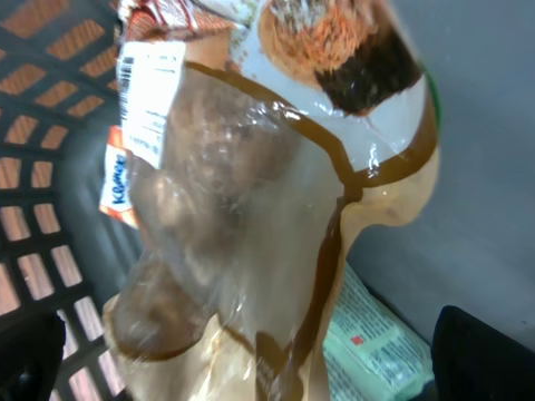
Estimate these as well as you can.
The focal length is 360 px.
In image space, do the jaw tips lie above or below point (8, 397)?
above
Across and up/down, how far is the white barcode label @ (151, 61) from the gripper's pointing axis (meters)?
left 0.030, up 0.061
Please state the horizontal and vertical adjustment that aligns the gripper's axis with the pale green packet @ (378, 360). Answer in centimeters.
right 7.1, down 8.0
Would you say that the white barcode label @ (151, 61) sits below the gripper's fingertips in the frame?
no
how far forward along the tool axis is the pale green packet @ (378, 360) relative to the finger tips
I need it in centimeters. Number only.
5.7
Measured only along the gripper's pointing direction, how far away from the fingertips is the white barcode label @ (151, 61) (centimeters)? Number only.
6.2
